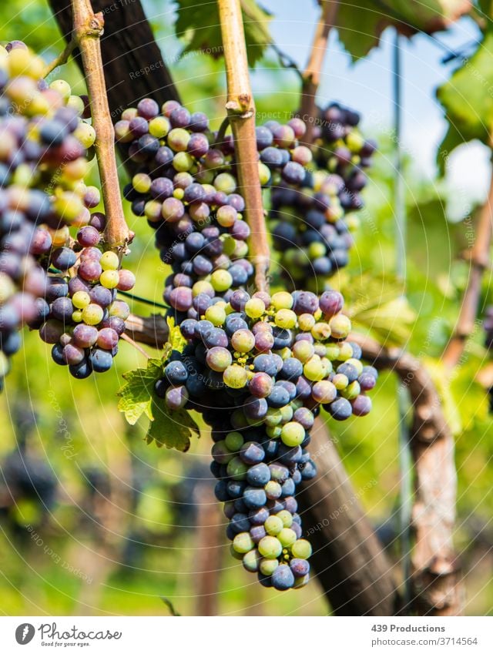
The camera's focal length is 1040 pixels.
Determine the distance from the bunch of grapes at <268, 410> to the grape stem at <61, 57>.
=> About 8.5 inches.
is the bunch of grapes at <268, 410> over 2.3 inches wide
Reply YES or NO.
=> YES.
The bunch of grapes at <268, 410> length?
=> About 6.3 inches.
